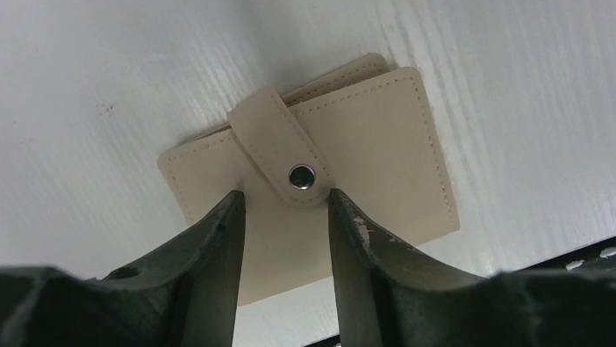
**Need the left-right offset of the metal snap @ (302, 177) wrt the fingertips. Measure in m.**
Right by 0.006 m

**how far is the tan card holder @ (348, 128) off the gripper centerline, left or right, in m?**
Right by 0.024 m

**How far is the metal snap @ (302, 177) beyond where the jaws currently end, along the gripper axis, in m?**
0.007 m

**How deep is the tan card holder @ (348, 128) relative to the fingertips, in the gripper's pointing direction, in m?**
0.019 m

